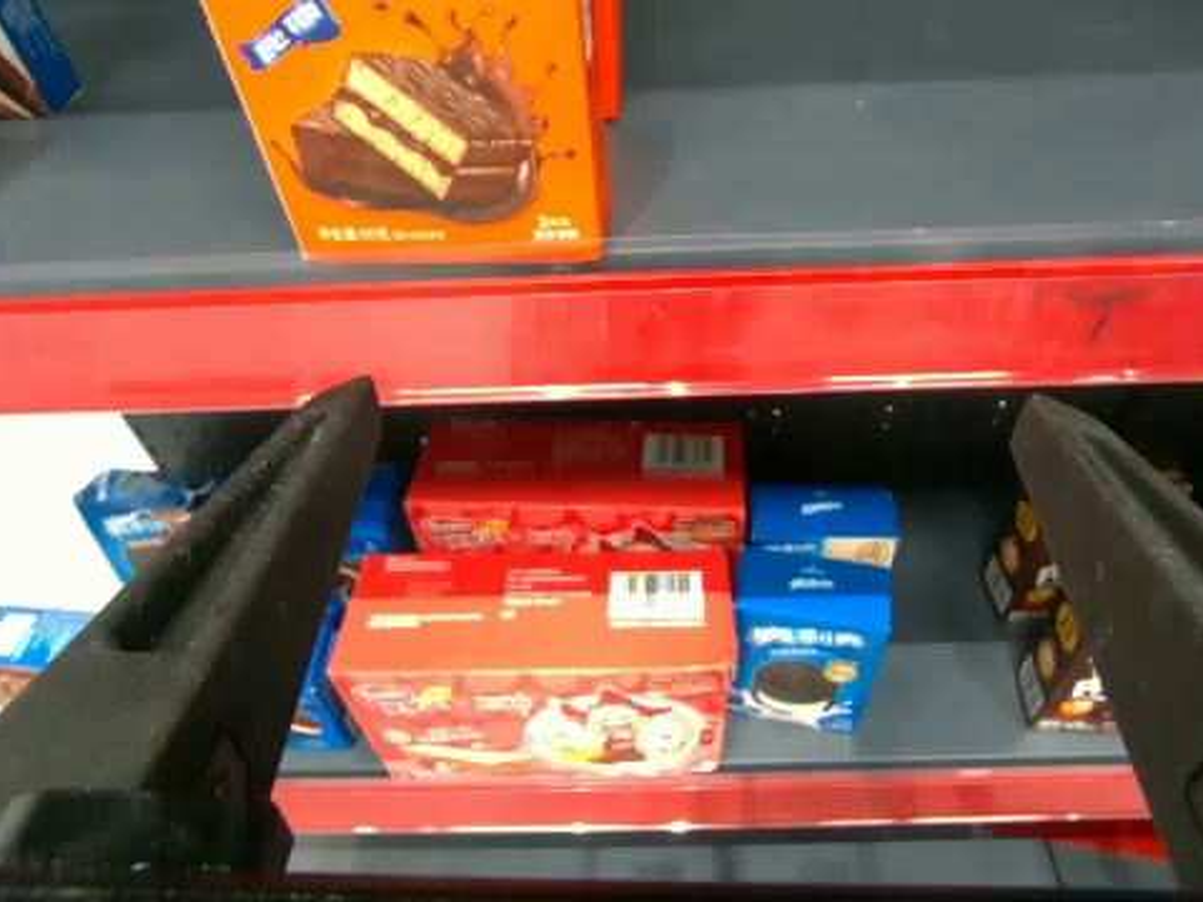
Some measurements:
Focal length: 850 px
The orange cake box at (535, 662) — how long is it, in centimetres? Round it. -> roughly 22 cm
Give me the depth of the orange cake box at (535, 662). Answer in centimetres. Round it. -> roughly 47 cm
